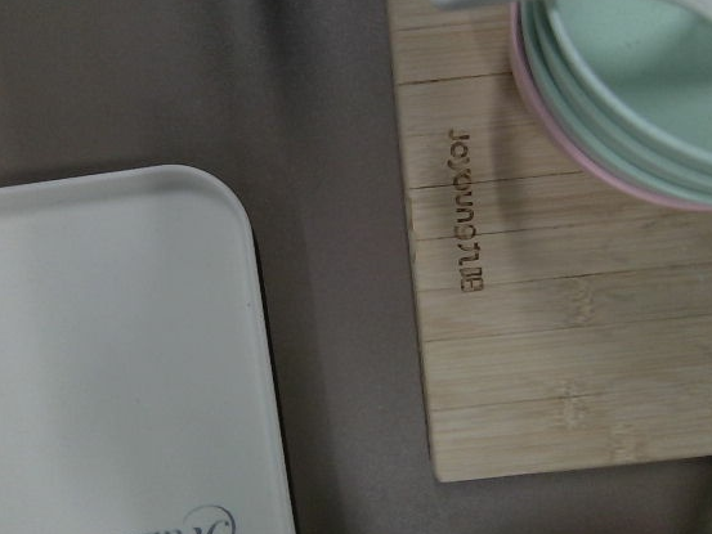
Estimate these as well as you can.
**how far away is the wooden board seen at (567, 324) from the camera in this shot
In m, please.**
0.261

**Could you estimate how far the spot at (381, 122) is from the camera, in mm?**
272

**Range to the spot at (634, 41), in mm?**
202

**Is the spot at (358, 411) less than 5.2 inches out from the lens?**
no

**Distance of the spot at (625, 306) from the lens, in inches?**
10.3

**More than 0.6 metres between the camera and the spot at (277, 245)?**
no

